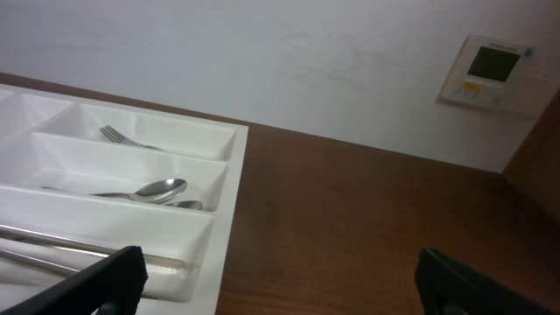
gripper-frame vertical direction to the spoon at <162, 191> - down
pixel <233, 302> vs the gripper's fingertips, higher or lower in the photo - lower
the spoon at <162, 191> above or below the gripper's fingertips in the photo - above
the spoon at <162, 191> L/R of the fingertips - left
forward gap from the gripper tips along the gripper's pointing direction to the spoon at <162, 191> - 22 centimetres
